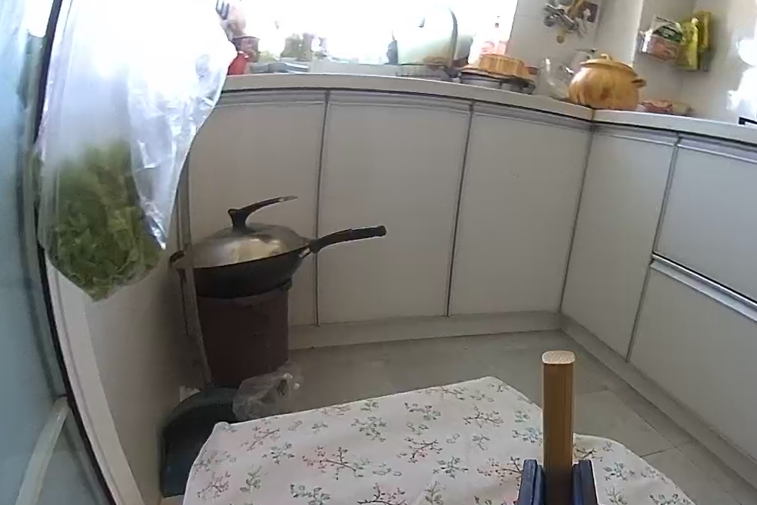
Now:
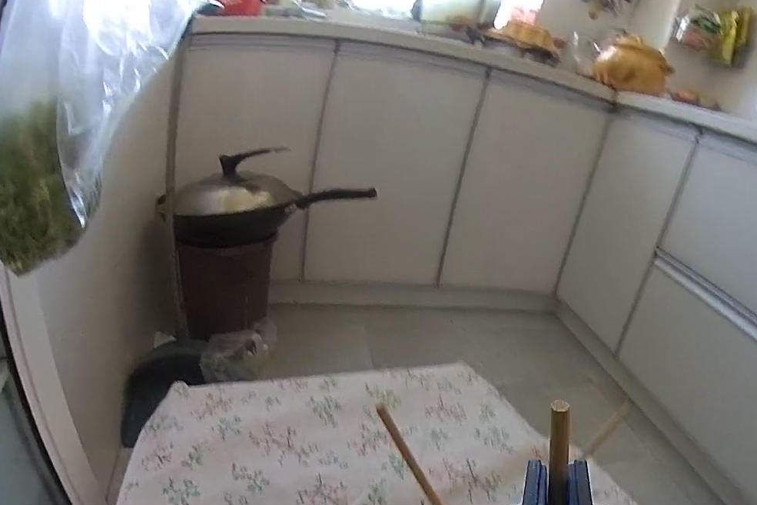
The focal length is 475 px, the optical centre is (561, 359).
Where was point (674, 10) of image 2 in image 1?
[636, 24]
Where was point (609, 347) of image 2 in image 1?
[620, 353]
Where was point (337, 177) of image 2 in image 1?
[341, 222]
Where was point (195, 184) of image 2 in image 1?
[209, 239]
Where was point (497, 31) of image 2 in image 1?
[473, 66]
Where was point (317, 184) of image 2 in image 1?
[322, 230]
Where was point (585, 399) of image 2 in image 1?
[603, 404]
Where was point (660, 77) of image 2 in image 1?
[633, 90]
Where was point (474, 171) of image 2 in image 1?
[470, 201]
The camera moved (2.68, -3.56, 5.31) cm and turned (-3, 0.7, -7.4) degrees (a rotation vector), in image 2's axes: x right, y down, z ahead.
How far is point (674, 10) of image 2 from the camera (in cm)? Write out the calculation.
Match in image 1: (636, 24)
Lens distortion: too large to triangulate
Depth by eye ≈ 138.0 cm
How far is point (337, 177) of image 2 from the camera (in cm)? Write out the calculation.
Match in image 1: (341, 222)
Lens distortion: too large to triangulate
Depth by eye ≈ 105.4 cm
